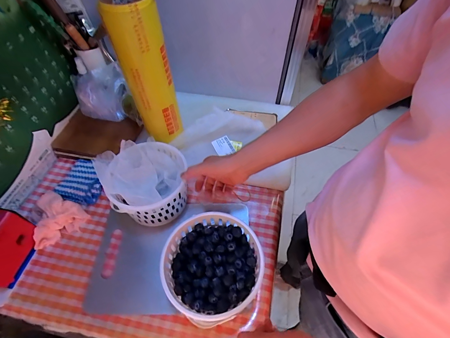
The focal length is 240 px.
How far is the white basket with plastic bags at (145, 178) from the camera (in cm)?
55.6
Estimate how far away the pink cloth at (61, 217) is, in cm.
57.4
